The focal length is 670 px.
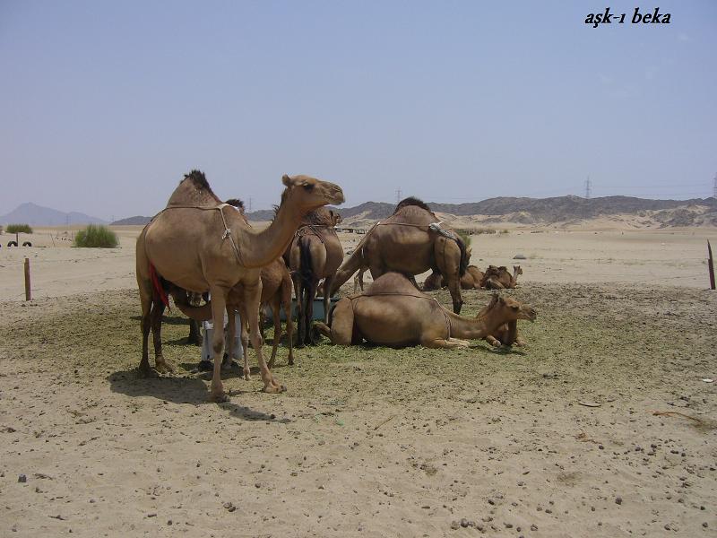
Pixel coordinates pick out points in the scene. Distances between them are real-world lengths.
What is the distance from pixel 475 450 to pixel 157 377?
424cm

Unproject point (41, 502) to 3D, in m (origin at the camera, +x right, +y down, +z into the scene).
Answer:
(-2.20, 1.62, 4.66)

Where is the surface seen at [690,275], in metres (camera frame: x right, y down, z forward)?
(9.75, 0.20, 19.67)

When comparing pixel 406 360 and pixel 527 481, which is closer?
pixel 527 481

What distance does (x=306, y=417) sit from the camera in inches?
255

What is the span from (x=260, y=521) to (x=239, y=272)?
3306mm

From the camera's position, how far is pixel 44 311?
12.9 m

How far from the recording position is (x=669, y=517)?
459 cm

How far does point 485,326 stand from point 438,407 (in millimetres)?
3368

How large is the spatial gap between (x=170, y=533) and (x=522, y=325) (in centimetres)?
849

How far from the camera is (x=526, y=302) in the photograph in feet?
48.0

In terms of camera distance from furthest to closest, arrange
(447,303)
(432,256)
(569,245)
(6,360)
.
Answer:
(569,245)
(447,303)
(432,256)
(6,360)

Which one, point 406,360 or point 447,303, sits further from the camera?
point 447,303

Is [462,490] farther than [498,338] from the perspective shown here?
No

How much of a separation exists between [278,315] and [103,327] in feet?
13.7

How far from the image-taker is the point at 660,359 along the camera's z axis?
8.94m

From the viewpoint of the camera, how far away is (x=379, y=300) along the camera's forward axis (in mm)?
9867

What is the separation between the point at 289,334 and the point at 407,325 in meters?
1.83

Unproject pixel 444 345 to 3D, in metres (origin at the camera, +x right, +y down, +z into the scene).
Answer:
(1.22, 1.09, 9.52)

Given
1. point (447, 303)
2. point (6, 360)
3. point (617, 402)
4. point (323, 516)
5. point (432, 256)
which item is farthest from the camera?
point (447, 303)

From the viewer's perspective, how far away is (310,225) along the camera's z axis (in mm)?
11250

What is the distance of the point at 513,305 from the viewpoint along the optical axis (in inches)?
376

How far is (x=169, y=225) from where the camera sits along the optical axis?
7785mm
